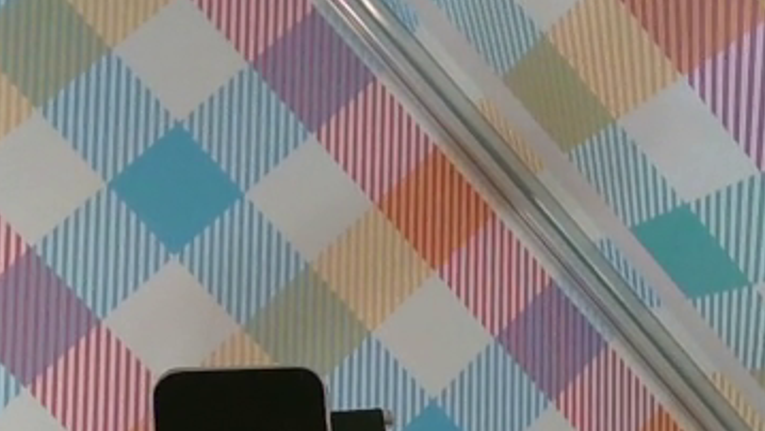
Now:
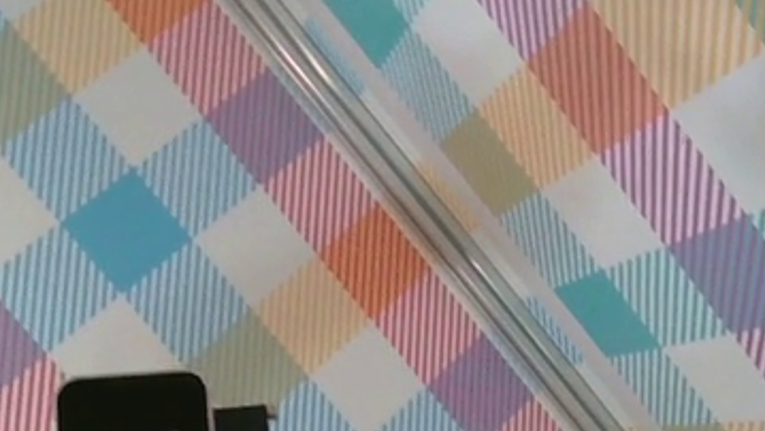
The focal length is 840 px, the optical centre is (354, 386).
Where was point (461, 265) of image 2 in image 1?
[527, 208]
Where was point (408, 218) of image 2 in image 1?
[468, 161]
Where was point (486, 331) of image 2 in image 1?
[556, 277]
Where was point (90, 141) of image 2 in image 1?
[133, 96]
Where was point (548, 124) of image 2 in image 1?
[627, 45]
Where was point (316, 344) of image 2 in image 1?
[378, 298]
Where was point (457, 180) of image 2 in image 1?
[521, 116]
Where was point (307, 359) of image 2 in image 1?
[370, 315]
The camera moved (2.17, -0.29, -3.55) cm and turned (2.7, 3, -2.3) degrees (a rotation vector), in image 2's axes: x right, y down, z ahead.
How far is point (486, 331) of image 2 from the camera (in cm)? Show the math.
Match in image 1: (556, 277)
Lens distortion: small
With the camera's turn undone = (556, 277) rotated by (-2.7, -3, 2.3) degrees = (513, 325)
Parallax in x = 513 - 486 = 27 px
Pixels from centre = 513 - 354 = 159 px
Depth = (focal length * move right - pixels from centre * move ahead) / parallax = (840 * 2.17 - 159 * (-3.55)) / 27 = (1822.8 - (-564.45)) / 27 = 2387.25 / 27 = 88.4 cm
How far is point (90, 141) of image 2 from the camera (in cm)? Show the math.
Match in image 1: (133, 96)
Lens distortion: small
With the camera's turn undone = (133, 96) rotated by (-2.7, -3, 2.3) degrees = (100, 126)
Parallax in y = 126 - 141 = -15 px
Pixels from centre = 126 - 386 = -260 px
Depth = (focal length * move down - pixels from centre * move ahead) / parallax = (840 * (-0.29) - (-260) * (-3.55)) / (-15) = (-243.6 - 923) / (-15) = -1166.6 / (-15) = 77.8 cm
